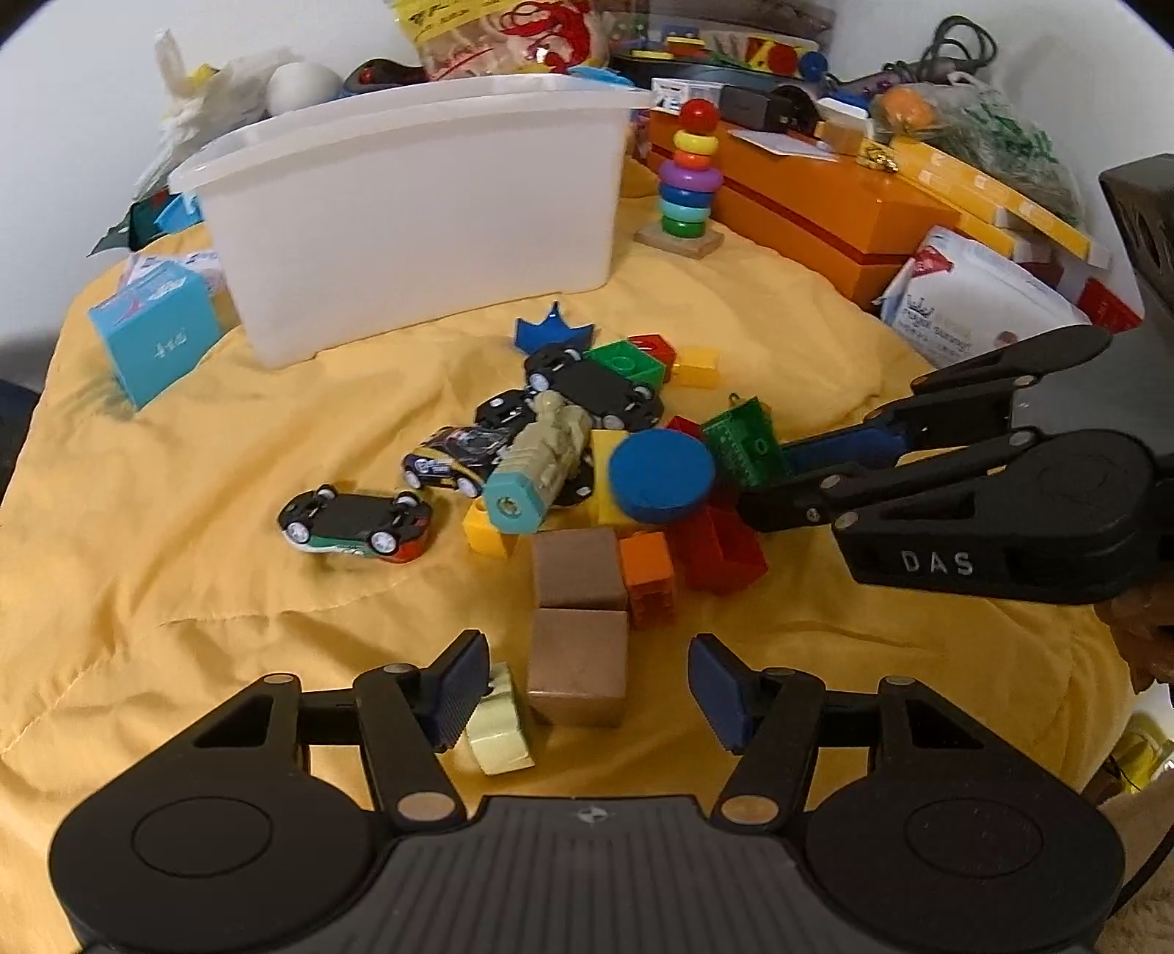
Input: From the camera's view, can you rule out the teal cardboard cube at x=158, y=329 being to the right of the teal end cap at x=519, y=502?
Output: Yes
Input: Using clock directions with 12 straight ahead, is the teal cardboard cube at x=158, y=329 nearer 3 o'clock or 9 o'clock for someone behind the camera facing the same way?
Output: 9 o'clock
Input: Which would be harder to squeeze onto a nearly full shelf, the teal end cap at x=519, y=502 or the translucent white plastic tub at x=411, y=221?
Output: The translucent white plastic tub
